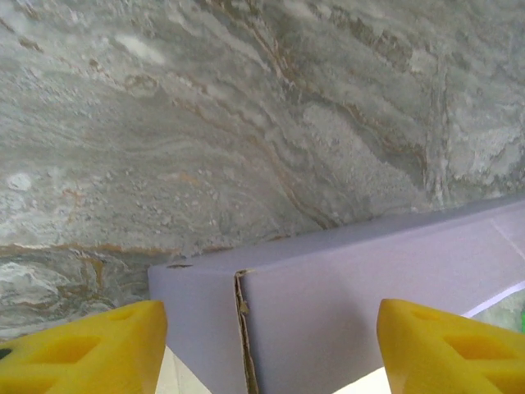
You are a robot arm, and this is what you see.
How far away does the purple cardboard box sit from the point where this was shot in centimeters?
9.1
